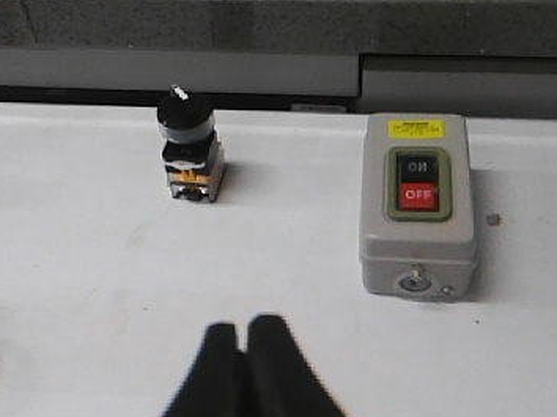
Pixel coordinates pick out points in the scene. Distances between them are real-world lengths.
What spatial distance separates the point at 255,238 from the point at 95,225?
0.332 feet

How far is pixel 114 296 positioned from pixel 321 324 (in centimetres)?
11.8

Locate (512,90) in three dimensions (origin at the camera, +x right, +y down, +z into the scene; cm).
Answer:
(14.7, -7.5, 49.1)

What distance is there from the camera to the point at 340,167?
48.5 cm

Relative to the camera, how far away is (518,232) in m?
0.440

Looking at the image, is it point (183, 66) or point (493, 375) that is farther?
point (183, 66)

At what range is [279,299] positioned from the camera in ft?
1.387

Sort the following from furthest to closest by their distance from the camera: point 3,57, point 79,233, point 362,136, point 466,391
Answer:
point 3,57
point 362,136
point 79,233
point 466,391

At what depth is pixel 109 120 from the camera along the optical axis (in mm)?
538

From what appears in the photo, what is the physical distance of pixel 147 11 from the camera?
470 millimetres

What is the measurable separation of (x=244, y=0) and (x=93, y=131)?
0.492 ft

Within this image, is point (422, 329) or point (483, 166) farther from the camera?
point (483, 166)

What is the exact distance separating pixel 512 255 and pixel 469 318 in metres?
0.049

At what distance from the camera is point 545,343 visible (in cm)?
39.1

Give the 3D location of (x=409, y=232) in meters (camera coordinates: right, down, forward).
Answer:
(0.065, 0.012, 0.386)

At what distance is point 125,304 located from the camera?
1.408 ft

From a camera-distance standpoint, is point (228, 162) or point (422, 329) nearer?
point (422, 329)

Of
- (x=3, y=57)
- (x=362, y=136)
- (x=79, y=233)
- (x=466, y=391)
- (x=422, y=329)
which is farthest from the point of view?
(x=3, y=57)

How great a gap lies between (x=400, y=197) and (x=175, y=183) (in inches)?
5.63

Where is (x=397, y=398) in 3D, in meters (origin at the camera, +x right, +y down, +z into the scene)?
(0.057, 0.091, 0.378)

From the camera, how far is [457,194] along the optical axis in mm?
400

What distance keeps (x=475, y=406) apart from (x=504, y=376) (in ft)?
0.072

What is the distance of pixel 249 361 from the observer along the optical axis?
0.099 metres
